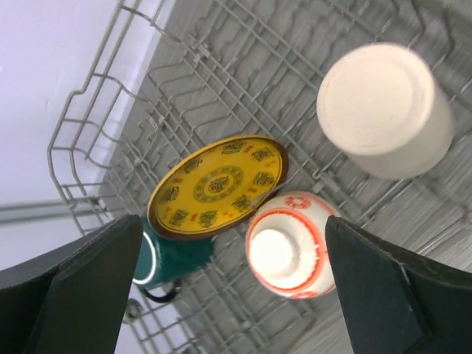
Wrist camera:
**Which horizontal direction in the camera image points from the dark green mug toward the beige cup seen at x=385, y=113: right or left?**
Right.

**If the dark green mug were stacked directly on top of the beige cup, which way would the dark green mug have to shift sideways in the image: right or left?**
Right.

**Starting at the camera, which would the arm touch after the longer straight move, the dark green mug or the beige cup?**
The dark green mug.

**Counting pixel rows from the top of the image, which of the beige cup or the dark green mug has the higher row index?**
The dark green mug.

